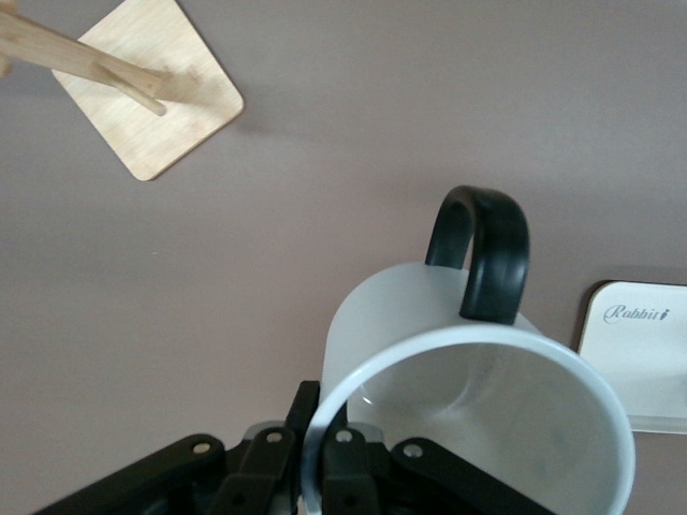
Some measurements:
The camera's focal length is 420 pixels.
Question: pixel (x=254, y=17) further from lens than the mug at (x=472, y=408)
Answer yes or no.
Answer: Yes.

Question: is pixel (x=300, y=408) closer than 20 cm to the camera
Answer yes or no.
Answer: Yes.

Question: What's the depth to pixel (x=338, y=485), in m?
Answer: 0.090 m.

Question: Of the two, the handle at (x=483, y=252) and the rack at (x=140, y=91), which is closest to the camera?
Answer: The handle.

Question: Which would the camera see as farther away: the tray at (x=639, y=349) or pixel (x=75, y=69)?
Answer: The tray at (x=639, y=349).

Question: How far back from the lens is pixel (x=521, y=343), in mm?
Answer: 111 mm.

